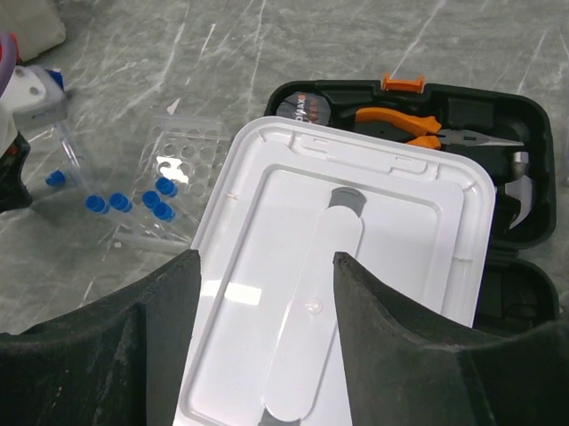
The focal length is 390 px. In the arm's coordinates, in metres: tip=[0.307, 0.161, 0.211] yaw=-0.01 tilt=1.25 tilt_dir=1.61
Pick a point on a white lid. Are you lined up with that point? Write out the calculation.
White lid: pixel (263, 361)
Going straight down, the gripper lands at: (309, 311)
Offset right in the image ~ -0.036 m
Offset up in the image ~ -0.036 m
Image right, in the arm's axes = (cos(yaw), sin(yaw)) = (cos(-0.01), sin(-0.01)) = (1.000, -0.010)
Image up, in the arm's axes = (-sin(yaw), cos(yaw)) = (0.010, 1.000)
Move = offset right * image right + offset up * image up = -0.036 * (1.000, -0.010) + (-0.036) * (0.010, 1.000) = (-0.036, -0.036) m
Goal = tip + move = (0.307, 0.161) + (-0.036, -0.036) = (0.271, 0.125) m
Length of the move = sqrt((-0.036)**2 + (-0.036)**2) = 0.051 m
Lined up (within 0.02 m)? 0.051 >= 0.02, so no
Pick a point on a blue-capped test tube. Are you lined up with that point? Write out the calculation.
Blue-capped test tube: pixel (166, 186)
Going straight down, the gripper lands at: (309, 311)
Offset right in the image ~ -0.104 m
Offset up in the image ~ 0.092 m
Image right, in the arm's axes = (cos(yaw), sin(yaw)) = (cos(-0.01), sin(-0.01)) = (1.000, -0.010)
Image up, in the arm's axes = (-sin(yaw), cos(yaw)) = (0.010, 1.000)
Move = offset right * image right + offset up * image up = -0.104 * (1.000, -0.010) + 0.092 * (0.010, 1.000) = (-0.103, 0.093) m
Goal = tip + move = (0.307, 0.161) + (-0.103, 0.093) = (0.204, 0.254) m
Length of the move = sqrt((-0.103)**2 + 0.093**2) = 0.139 m
Lined up (within 0.02 m)? 0.139 >= 0.02, so no
